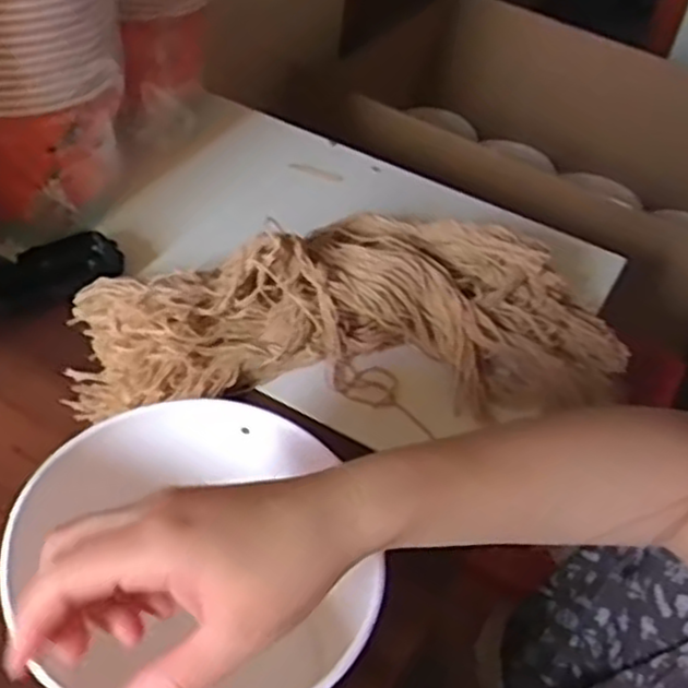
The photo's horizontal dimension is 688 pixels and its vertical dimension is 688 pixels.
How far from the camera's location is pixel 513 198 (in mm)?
1240

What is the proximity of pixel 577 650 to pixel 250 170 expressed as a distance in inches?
21.11

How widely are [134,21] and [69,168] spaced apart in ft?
0.543

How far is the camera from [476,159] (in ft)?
4.002

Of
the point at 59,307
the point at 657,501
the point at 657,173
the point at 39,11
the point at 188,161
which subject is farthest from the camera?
the point at 657,173

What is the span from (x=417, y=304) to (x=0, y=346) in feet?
1.042

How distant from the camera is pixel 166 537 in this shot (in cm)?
28.6

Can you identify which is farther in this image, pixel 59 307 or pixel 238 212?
pixel 238 212

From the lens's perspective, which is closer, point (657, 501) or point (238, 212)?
point (657, 501)

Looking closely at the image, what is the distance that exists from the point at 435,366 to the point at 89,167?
1.097 feet

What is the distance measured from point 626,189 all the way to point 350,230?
1.209 m

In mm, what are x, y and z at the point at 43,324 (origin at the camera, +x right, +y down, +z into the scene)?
(-233, -15, 642)

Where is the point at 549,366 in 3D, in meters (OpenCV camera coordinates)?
(0.160, 0.017, 0.645)

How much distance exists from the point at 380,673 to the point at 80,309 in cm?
36.1

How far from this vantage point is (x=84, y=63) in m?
0.614

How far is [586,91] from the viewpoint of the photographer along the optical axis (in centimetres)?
156.3

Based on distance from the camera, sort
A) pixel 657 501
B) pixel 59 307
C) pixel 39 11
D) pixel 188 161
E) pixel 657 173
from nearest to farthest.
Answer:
pixel 657 501 < pixel 39 11 < pixel 59 307 < pixel 188 161 < pixel 657 173

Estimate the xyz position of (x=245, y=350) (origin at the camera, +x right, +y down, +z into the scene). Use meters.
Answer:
(-0.071, 0.004, 0.595)

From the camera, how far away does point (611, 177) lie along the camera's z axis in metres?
1.748

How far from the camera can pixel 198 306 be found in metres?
0.593

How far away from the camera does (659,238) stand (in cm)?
116.4

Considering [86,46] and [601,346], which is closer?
[86,46]

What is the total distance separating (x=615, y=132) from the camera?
160.1 centimetres
